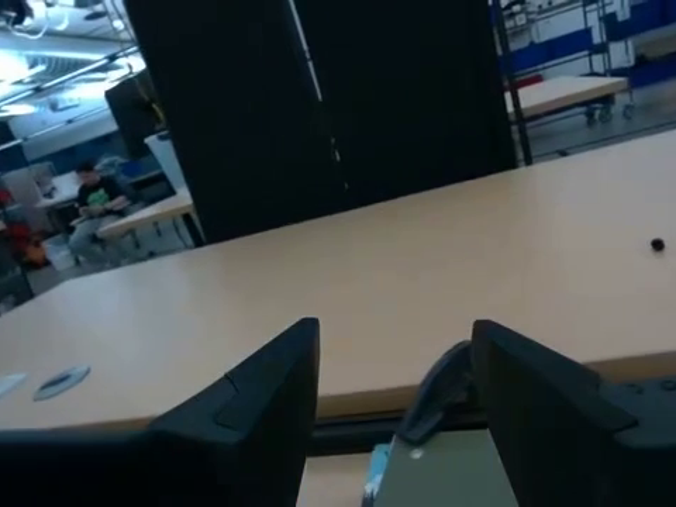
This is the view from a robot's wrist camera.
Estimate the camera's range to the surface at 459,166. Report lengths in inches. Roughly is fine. About 46 in
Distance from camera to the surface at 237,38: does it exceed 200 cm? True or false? False
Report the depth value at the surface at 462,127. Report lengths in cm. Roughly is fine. About 115 cm
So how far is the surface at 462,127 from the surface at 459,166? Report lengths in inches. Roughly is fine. About 4 in
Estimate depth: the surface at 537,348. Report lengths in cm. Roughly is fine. About 8 cm
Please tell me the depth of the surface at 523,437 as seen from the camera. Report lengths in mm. About 82 mm
